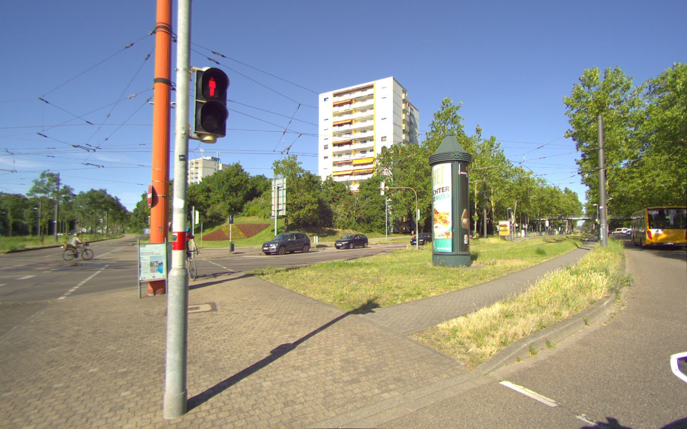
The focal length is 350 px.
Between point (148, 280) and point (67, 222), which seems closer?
point (148, 280)

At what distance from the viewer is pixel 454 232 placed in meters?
13.8

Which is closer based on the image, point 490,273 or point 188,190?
point 490,273

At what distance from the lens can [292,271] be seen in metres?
12.8

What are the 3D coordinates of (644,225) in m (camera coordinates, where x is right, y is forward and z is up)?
(22.84, 27.01, -0.62)

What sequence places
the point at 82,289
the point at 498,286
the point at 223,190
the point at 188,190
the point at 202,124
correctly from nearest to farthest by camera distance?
the point at 202,124
the point at 498,286
the point at 82,289
the point at 188,190
the point at 223,190

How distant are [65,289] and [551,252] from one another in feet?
69.8

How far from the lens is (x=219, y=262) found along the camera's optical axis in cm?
1804

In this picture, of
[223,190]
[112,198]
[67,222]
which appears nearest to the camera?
[67,222]

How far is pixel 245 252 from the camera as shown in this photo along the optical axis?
1041 inches

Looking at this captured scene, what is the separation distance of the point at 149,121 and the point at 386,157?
65197 millimetres

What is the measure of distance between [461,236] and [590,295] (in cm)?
697

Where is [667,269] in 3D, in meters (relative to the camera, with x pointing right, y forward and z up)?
(11.56, 12.66, -1.80)

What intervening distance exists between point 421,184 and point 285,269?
58.0 metres

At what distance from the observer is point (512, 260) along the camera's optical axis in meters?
14.5

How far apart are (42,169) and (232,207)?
2931 centimetres

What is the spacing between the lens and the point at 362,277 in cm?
1109

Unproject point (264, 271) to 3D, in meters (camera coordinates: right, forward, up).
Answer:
(-3.05, 13.18, -1.94)

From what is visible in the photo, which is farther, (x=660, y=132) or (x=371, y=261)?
(x=660, y=132)

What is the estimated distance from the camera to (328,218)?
5970 centimetres

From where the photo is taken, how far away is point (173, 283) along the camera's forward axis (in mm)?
10664

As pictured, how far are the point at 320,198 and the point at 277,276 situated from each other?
46497 millimetres

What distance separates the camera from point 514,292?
7647 millimetres
